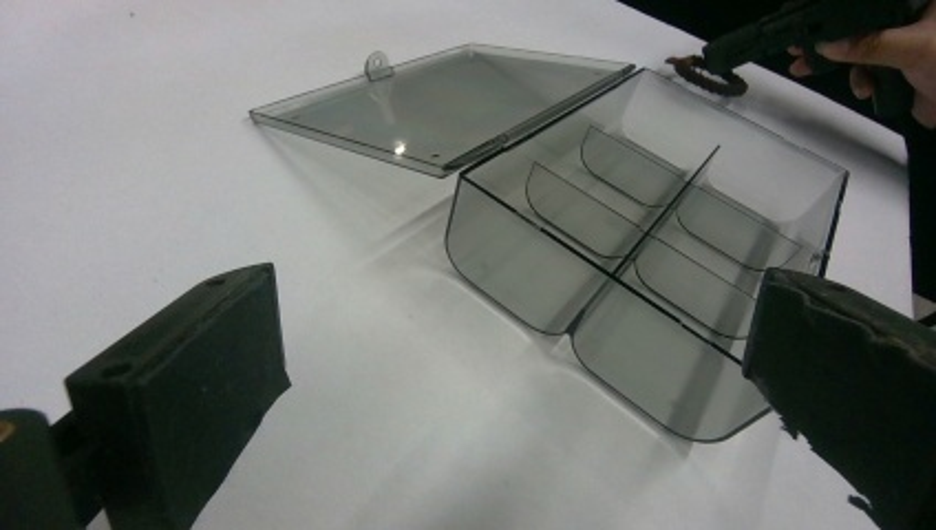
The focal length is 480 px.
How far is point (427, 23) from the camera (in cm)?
36.8
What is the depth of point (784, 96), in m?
0.441
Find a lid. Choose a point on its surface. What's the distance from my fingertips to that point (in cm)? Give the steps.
Where the fingertips would meet: pixel (508, 297), depth: about 11.4 cm
Lid: pixel (438, 111), depth: about 28.1 cm
Ahead = object depth - fingertip depth = 28.1 - 11.4 = 16.7 cm
Right of the fingertips: about -2.7 cm
Down from the fingertips: about -9.8 cm
Total distance = sqrt(ahead^2 + right^2 + down^2) = sqrt(16.7^2 + (-2.7)^2 + (-9.8)^2) = 19.6 cm
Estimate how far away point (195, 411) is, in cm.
6.3
